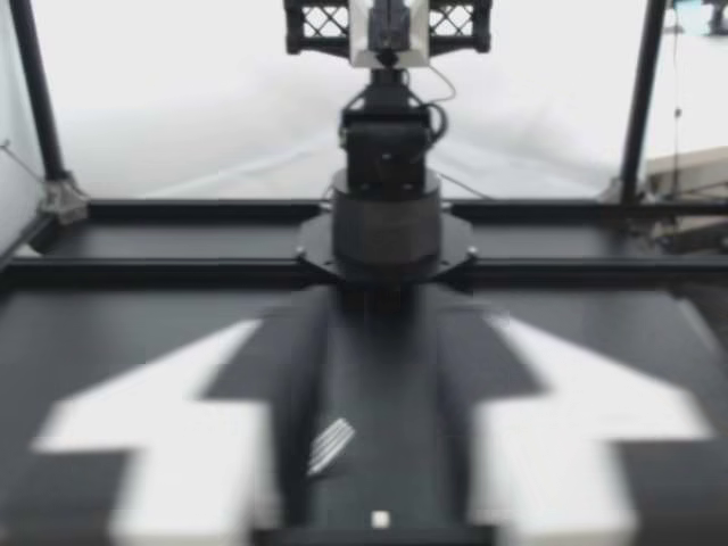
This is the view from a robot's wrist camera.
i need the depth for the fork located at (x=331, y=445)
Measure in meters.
0.559 m
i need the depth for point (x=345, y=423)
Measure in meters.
0.583 m
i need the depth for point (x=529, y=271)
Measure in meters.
0.803 m
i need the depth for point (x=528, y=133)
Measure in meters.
1.032 m
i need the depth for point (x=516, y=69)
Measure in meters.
0.989 m
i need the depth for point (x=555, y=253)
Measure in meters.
0.855 m
